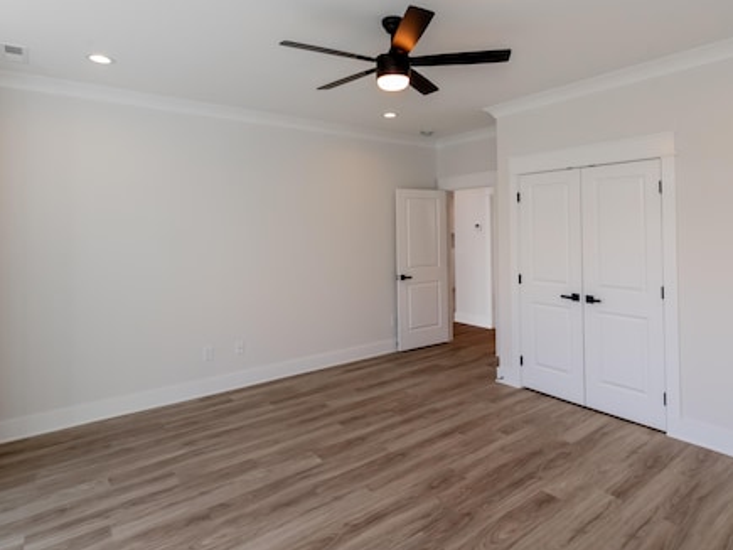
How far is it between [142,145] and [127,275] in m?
1.17

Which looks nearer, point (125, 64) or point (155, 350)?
point (125, 64)

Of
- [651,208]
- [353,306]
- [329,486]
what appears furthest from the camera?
[353,306]

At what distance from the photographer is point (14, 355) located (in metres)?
3.57

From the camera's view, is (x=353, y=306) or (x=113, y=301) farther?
(x=353, y=306)

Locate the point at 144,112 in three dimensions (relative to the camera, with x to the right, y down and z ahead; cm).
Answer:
(-199, -147, 396)

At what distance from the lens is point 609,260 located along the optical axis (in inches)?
144

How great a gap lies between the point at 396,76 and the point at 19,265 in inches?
129

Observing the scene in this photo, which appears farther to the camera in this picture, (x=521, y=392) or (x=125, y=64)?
(x=521, y=392)

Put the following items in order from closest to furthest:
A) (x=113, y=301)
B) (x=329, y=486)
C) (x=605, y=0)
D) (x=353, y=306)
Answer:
(x=605, y=0) < (x=329, y=486) < (x=113, y=301) < (x=353, y=306)

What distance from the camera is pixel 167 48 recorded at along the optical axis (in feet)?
9.70

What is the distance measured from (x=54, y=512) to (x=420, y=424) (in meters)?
2.43

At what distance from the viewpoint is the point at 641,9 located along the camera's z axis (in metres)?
2.43

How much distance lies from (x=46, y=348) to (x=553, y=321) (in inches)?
171

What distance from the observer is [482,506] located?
257 cm

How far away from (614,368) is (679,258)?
3.44ft

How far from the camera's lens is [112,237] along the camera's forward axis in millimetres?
3906

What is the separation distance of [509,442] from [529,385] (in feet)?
4.02

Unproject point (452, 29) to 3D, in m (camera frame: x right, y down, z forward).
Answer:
(0.54, -1.52, 2.65)

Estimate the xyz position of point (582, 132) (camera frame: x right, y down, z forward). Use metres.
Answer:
(1.88, -1.24, 3.73)

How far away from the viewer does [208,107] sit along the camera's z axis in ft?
13.9

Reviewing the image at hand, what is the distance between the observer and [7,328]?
11.6 ft

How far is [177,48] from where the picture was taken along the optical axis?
2.96 metres
